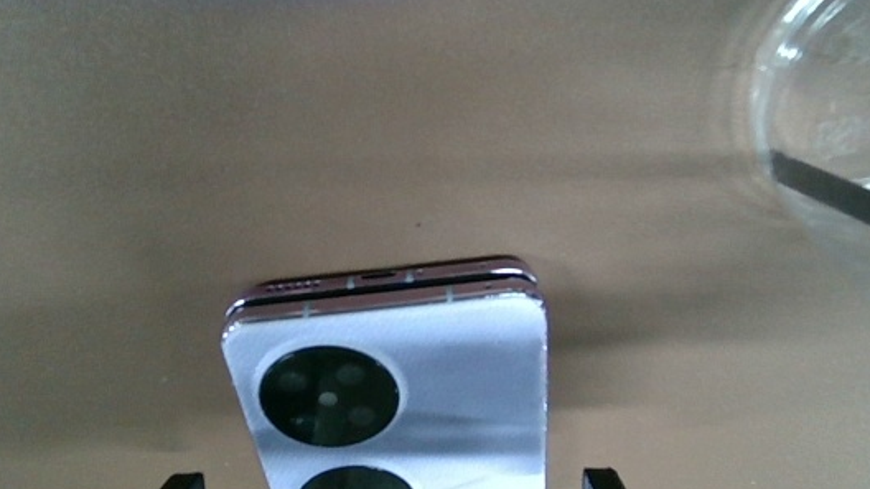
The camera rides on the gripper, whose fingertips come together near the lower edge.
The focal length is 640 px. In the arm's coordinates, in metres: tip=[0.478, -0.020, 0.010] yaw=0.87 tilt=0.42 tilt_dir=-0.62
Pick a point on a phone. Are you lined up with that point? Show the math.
Phone: pixel (388, 419)
Where the gripper would land: (395, 477)
Error right in the image ≈ -0.001 m
Error up in the image ≈ 0.021 m
Image right, in the arm's axes = (cos(yaw), sin(yaw)) = (cos(0.87), sin(0.87)) = (0.645, 0.764)
Image up, in the arm's axes = (-sin(yaw), cos(yaw)) = (-0.764, 0.645)
Move = error right × image right + error up × image up = -0.001 × (0.645, 0.764) + 0.021 × (-0.764, 0.645) = (-0.017, 0.013) m
Goal = tip + move = (0.478, -0.020) + (-0.017, 0.013) = (0.461, -0.007) m
Length of the move = √((-0.017)² + 0.013²) = 0.021 m
Lined up (within 0.02 m)? 0.021 ≥ 0.02, so no
